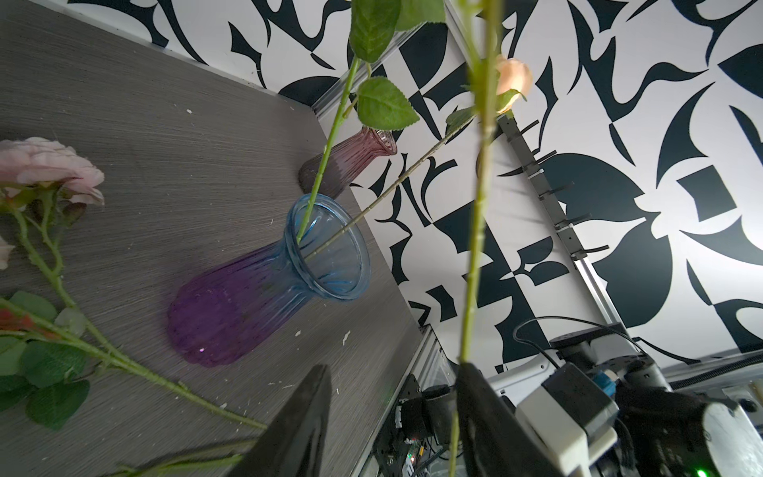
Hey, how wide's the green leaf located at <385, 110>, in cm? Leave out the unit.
3.4
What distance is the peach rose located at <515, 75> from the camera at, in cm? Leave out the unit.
27.5
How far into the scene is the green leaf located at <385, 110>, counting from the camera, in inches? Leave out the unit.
7.3
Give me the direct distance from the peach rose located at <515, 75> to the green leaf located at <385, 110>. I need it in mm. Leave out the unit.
173
